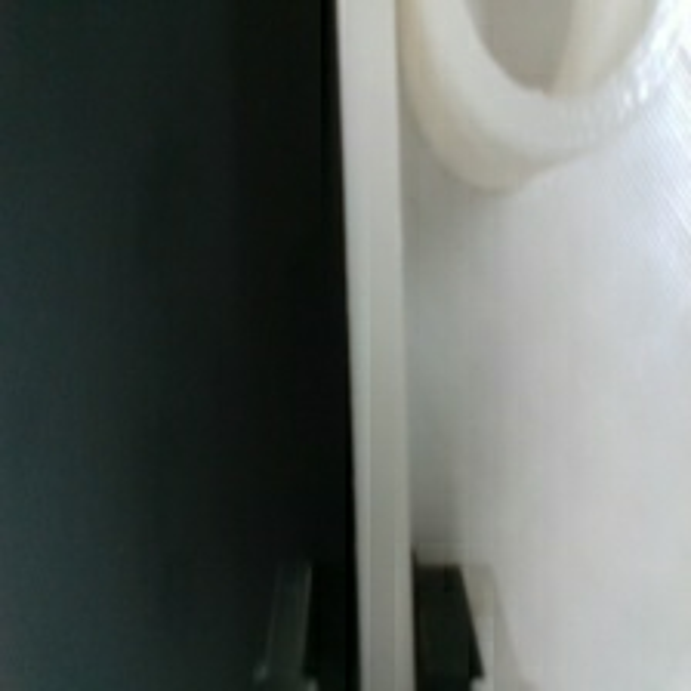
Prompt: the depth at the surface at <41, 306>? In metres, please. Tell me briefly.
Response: The surface at <41, 306> lies at roughly 0.093m from the camera.

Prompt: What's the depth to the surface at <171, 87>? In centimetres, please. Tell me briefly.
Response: From the lens, the surface at <171, 87> is about 9.0cm away.

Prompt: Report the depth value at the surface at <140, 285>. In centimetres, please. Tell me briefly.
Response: The surface at <140, 285> lies at roughly 9.2cm from the camera.

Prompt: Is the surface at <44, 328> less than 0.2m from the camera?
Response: yes

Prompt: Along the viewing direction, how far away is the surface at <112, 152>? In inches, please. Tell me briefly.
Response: In this image, the depth of the surface at <112, 152> is roughly 3.6in.

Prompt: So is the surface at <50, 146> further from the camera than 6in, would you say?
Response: no

